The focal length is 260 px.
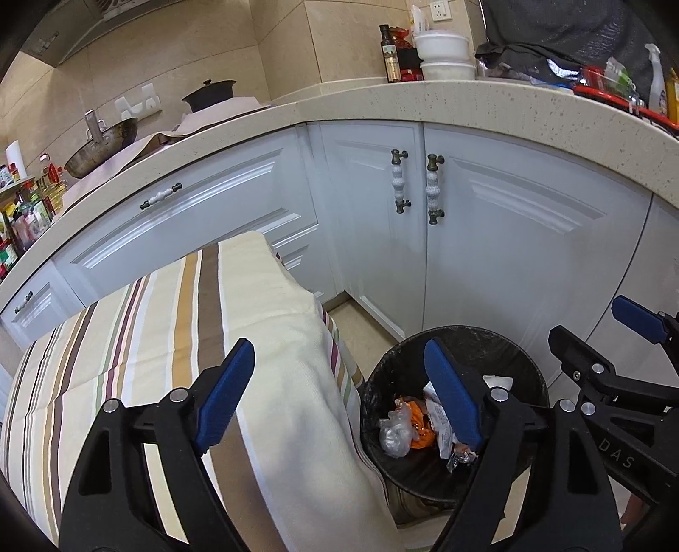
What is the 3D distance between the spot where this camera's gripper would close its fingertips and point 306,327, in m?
0.100

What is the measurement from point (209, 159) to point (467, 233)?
0.582 m

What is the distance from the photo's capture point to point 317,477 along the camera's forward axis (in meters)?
0.121

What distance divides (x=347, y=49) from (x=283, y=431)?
0.942 meters

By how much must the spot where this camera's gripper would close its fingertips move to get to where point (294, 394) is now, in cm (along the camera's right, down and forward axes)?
(-3.3, 5.0, 3.9)

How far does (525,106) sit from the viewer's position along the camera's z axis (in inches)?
6.81

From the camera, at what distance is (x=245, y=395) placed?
173 mm

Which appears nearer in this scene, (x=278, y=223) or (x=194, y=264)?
(x=194, y=264)

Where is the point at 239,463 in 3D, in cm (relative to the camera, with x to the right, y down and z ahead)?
(-6.7, 12.4, 13.1)

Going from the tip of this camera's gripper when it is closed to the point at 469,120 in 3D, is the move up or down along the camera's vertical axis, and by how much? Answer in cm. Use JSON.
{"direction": "up", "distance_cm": 21.7}

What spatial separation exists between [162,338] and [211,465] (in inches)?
6.40

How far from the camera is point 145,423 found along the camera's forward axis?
0.059 metres

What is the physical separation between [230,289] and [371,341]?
707mm

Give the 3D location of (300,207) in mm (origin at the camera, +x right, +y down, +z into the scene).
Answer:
(-119, -199, 747)

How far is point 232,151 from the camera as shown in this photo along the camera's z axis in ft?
1.828

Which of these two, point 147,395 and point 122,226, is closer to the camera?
point 147,395

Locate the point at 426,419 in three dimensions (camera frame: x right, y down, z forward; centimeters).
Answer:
(13.6, 22.9, 35.3)

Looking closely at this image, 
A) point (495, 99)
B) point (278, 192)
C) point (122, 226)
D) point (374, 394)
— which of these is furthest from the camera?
point (278, 192)

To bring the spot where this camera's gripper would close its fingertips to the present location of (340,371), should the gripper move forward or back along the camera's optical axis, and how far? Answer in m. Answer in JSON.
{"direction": "forward", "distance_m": 0.123}

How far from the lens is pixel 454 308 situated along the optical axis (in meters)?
0.489

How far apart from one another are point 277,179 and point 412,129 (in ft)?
1.382

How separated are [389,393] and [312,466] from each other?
0.274m

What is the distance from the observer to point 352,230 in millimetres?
711

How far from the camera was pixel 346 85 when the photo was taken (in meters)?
0.664

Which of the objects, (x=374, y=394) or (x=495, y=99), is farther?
(x=374, y=394)

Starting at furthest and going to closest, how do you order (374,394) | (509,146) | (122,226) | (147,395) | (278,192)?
(278,192), (122,226), (374,394), (509,146), (147,395)

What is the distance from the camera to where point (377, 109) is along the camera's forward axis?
14.32 inches
